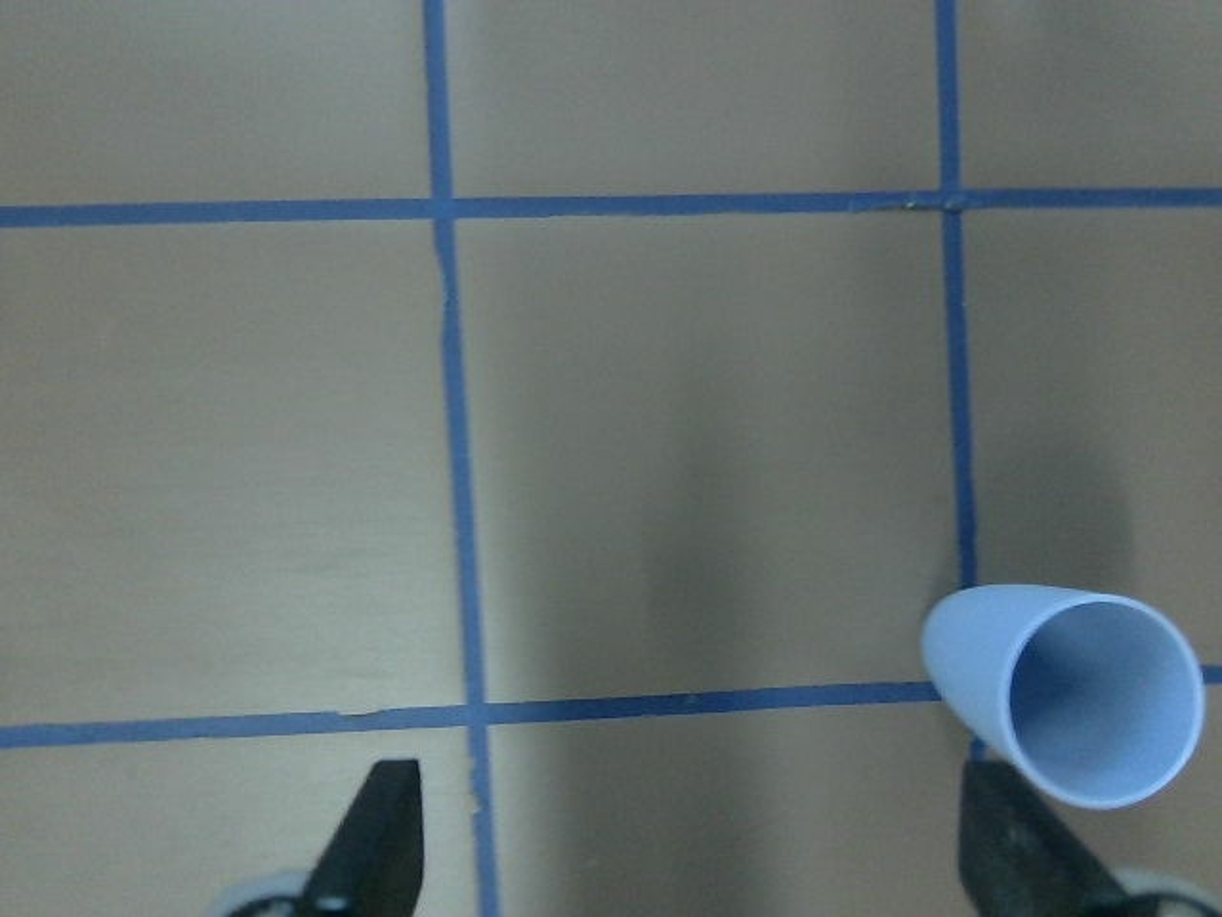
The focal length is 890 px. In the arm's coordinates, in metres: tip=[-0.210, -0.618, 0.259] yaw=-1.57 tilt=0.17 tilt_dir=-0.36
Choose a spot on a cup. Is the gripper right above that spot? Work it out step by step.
Cup: at (1079, 686)
Where the gripper would land: (614, 608)
Offset right in the picture ≈ 0.210 m
Offset up in the picture ≈ -0.037 m
Picture right, in the arm's axes = (cos(yaw), sin(yaw)) = (cos(-1.57), sin(-1.57)) = (0.001, -1.000)
Picture up, in the arm's axes = (-sin(yaw), cos(yaw)) = (1.000, 0.001)
Move = offset right * picture right + offset up * picture up = 0.210 * (0.001, -1.000) + (-0.037) * (1.000, 0.001) = (-0.037, -0.210) m
Goal = tip + move = (-0.210, -0.618) + (-0.037, -0.210) = (-0.247, -0.828) m
Distance to move = sqrt((-0.037)^2 + (-0.210)^2) = 0.213 m
Lined up (within 0.02 m)? 0.213 >= 0.02, so no
